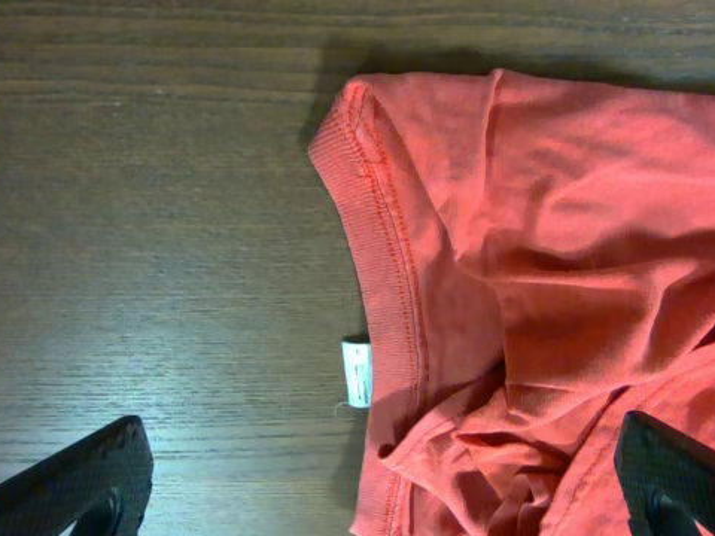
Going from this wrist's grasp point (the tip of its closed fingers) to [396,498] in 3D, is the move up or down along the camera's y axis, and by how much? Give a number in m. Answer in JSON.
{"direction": "down", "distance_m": 0.073}

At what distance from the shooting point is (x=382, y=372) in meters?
0.203

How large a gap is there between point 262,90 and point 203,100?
0.021 metres

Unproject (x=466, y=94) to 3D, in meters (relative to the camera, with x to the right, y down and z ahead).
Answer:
(0.036, -0.057, 0.158)

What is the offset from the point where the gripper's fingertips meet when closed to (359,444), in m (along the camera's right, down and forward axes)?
(-0.004, 0.048, 0.130)

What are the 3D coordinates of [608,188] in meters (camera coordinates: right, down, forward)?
(0.091, -0.029, 0.169)

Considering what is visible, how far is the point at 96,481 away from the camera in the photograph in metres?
0.080

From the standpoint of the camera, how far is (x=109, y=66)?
166 millimetres

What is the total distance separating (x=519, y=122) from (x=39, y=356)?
0.218m

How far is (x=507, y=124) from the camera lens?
16.1cm

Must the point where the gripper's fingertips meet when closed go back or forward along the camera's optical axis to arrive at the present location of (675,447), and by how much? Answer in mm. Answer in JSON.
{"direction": "back", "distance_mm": 21}

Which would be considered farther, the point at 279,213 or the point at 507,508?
the point at 507,508

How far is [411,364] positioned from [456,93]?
0.106m

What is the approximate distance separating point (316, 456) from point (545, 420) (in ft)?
0.354

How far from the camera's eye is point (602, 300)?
178 millimetres

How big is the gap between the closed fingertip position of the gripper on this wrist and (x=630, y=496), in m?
0.048

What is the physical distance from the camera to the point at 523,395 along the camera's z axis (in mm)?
183

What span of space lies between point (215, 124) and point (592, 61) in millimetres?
129

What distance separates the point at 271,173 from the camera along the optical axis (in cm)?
17.7

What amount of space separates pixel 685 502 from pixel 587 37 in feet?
0.458

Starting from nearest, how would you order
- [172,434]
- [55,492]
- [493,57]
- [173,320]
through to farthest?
[55,492], [493,57], [173,320], [172,434]

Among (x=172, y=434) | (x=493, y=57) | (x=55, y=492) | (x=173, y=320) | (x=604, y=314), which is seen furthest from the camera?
(x=172, y=434)

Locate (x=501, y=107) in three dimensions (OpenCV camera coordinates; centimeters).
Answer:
(4.8, -5.4, 15.9)

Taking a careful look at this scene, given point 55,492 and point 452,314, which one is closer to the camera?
point 55,492

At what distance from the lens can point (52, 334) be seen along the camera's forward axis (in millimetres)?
210

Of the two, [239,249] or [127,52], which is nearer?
[127,52]

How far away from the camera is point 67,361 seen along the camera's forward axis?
0.216 metres
